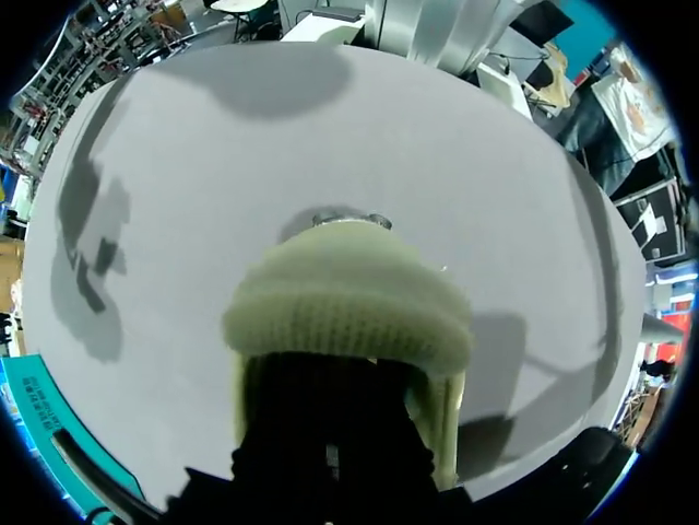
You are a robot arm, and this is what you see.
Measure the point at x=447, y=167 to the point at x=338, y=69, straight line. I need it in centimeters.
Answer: The distance is about 14.2 cm.
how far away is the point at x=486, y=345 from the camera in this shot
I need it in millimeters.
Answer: I'd say 141 mm.
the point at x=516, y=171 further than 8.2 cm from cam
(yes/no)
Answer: yes
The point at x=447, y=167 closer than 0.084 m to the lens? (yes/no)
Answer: no
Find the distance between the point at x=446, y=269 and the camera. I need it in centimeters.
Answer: The camera is 14.7 cm from the point at x=446, y=269.
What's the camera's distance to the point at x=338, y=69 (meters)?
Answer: Close to 0.167 m.
